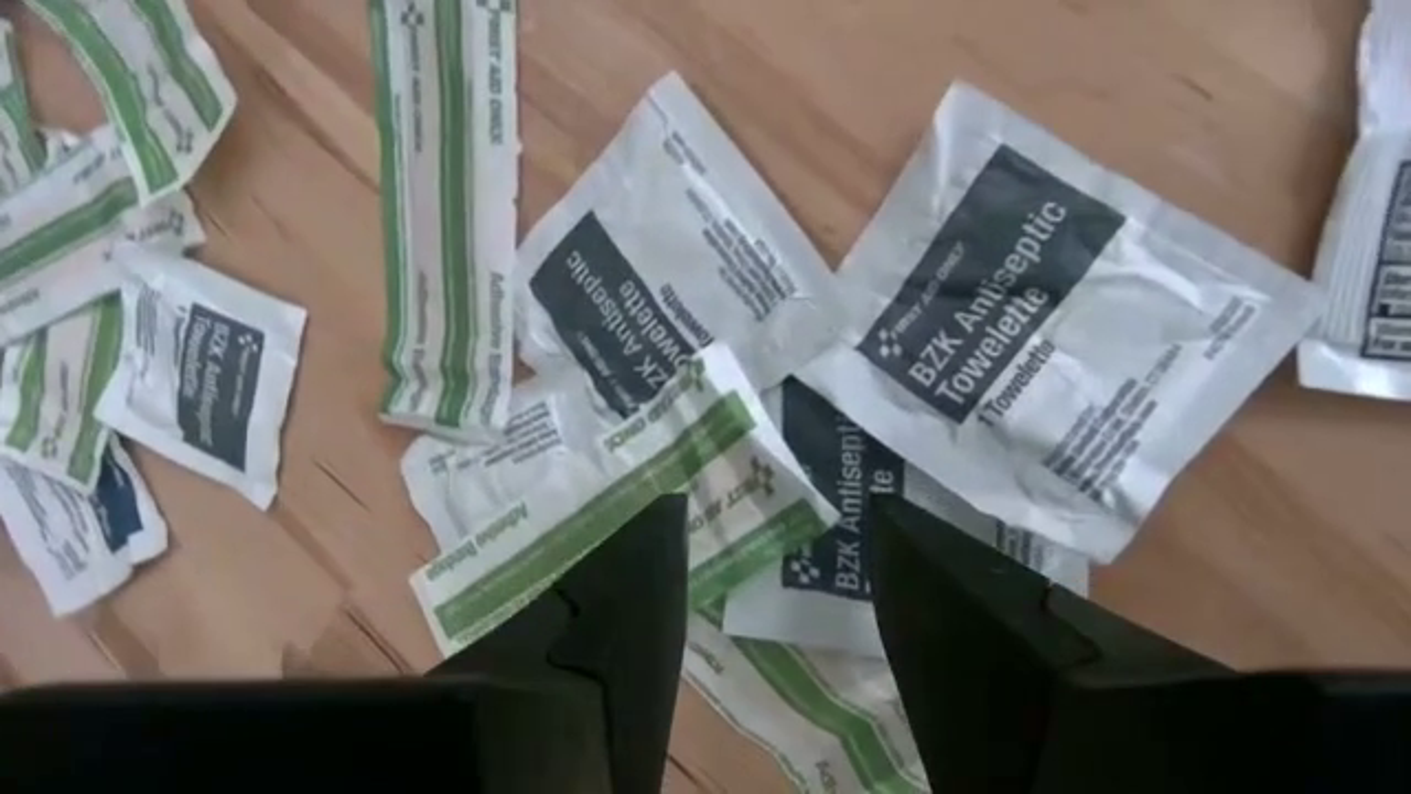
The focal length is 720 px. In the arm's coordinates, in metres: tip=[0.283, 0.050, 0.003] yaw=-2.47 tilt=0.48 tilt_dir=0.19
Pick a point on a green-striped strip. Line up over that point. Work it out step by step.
Green-striped strip: pixel (722, 426)
Where the gripper would land: (803, 507)
Offset right in the picture: about -0.014 m
Offset up in the picture: about 0.013 m
Picture right, in the arm's axes = (cos(yaw), sin(yaw)) = (cos(-2.47), sin(-2.47)) = (-0.783, -0.622)
Picture up, in the arm's axes = (-sin(yaw), cos(yaw)) = (0.622, -0.783)
Move = offset right * picture right + offset up * picture up = -0.014 * (-0.783, -0.622) + 0.013 * (0.622, -0.783) = (0.019, -0.001) m
Goal = tip + move = (0.283, 0.050) + (0.019, -0.001) = (0.302, 0.049) m
Length of the move = sqrt(0.019^2 + (-0.001)^2) = 0.019 m
Lined up to begin with (within 0.02 m)? 0.019 < 0.02, so yes
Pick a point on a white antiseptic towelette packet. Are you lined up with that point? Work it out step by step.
White antiseptic towelette packet: pixel (1354, 353)
Where the gripper would land: (803, 507)
Offset right in the picture: about 0.070 m
Offset up in the picture: about 0.027 m
Picture right, in the arm's axes = (cos(yaw), sin(yaw)) = (cos(-2.47), sin(-2.47)) = (-0.783, -0.622)
Picture up, in the arm's axes = (-sin(yaw), cos(yaw)) = (0.622, -0.783)
Move = offset right * picture right + offset up * picture up = 0.070 * (-0.783, -0.622) + 0.027 * (0.622, -0.783) = (-0.038, -0.065) m
Goal = tip + move = (0.283, 0.050) + (-0.038, -0.065) = (0.245, -0.015) m
Length of the move = sqrt((-0.038)^2 + (-0.065)^2) = 0.075 m
Lined up (within 0.02 m)? 0.075 >= 0.02, so no
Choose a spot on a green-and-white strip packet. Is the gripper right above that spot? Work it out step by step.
Green-and-white strip packet: pixel (444, 40)
Where the gripper would land: (803, 507)
Offset right in the picture: about -0.069 m
Offset up in the picture: about 0.082 m
Picture right, in the arm's axes = (cos(yaw), sin(yaw)) = (cos(-2.47), sin(-2.47)) = (-0.783, -0.622)
Picture up, in the arm's axes = (-sin(yaw), cos(yaw)) = (0.622, -0.783)
Move = offset right * picture right + offset up * picture up = -0.069 * (-0.783, -0.622) + 0.082 * (0.622, -0.783) = (0.105, -0.021) m
Goal = tip + move = (0.283, 0.050) + (0.105, -0.021) = (0.388, 0.029) m
Length of the move = sqrt(0.105^2 + (-0.021)^2) = 0.107 m
Lined up (within 0.02 m)? 0.107 >= 0.02, so no
